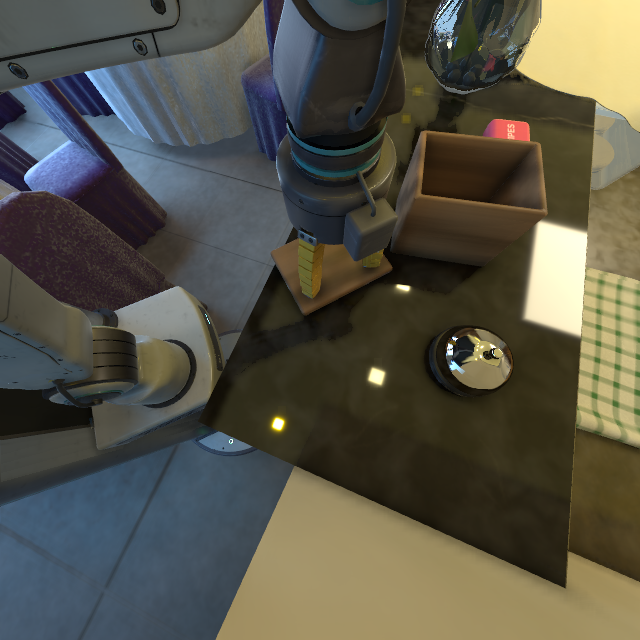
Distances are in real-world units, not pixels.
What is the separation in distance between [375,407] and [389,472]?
2.65 inches

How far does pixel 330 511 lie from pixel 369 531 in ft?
0.107

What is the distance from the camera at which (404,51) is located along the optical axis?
469 millimetres

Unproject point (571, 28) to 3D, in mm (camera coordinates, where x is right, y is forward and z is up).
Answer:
(513, 471, 595)

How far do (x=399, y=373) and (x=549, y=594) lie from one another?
21.2 cm

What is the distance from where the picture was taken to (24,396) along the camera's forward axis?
1.345 feet

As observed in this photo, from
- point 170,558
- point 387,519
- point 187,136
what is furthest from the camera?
point 187,136

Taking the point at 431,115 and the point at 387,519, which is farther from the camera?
the point at 431,115

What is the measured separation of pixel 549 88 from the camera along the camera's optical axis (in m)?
0.423

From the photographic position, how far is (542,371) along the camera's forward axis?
27.8cm

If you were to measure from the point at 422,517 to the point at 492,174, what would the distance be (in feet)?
1.333

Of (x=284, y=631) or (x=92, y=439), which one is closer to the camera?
(x=284, y=631)

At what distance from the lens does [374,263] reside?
0.291 metres

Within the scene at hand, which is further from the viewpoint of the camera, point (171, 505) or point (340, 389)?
point (171, 505)

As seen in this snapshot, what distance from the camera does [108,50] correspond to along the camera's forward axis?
8.1cm

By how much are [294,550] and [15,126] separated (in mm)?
3769

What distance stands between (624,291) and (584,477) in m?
0.373

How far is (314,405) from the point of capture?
27.5 centimetres

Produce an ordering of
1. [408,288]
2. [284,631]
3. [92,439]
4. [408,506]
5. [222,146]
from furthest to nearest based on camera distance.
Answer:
[222,146] → [92,439] → [408,288] → [408,506] → [284,631]

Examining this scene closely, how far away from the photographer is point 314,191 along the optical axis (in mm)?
157

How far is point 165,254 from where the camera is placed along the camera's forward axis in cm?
159.5

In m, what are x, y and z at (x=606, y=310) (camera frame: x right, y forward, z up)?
(0.565, 0.456, 0.019)

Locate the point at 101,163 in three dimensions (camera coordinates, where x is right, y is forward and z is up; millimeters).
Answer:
(-1174, 1241, 841)
